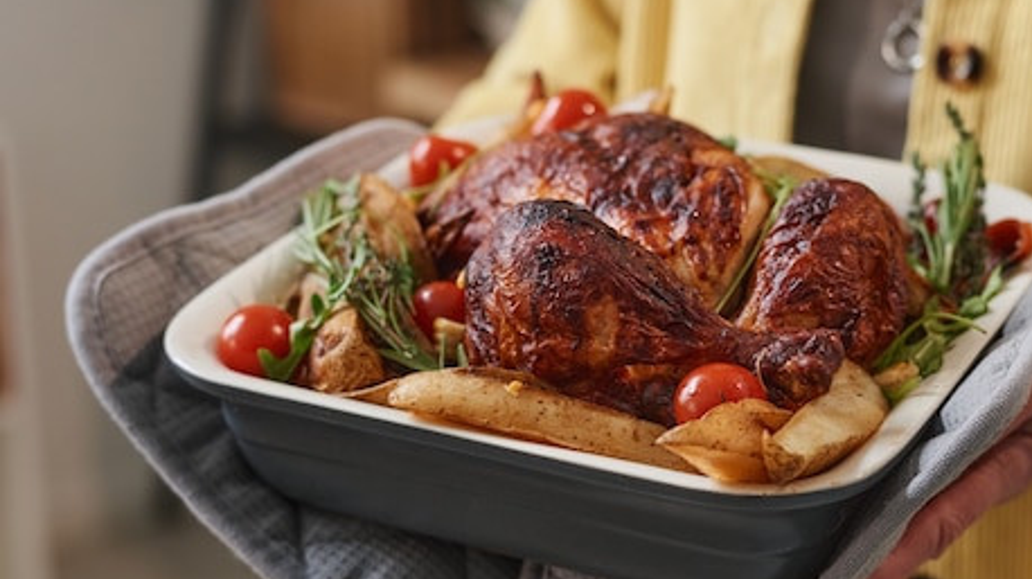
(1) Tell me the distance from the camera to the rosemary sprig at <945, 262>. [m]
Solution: Along the camera's viewing axis, the rosemary sprig at <945, 262> is 0.970 m out.
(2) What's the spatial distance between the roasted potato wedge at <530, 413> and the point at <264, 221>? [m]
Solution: The vector from the roasted potato wedge at <530, 413> to the point at <264, 221> has a length of 0.213 m.
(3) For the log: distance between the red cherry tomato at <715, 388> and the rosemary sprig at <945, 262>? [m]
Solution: The distance from the red cherry tomato at <715, 388> to the rosemary sprig at <945, 262> is 0.155 m.
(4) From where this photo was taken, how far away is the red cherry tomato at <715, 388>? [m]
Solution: In camera coordinates, the red cherry tomato at <715, 388> has a depth of 0.850 m.
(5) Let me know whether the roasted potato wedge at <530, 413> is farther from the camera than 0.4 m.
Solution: yes
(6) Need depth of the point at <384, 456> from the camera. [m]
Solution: The point at <384, 456> lies at roughly 0.890 m from the camera.
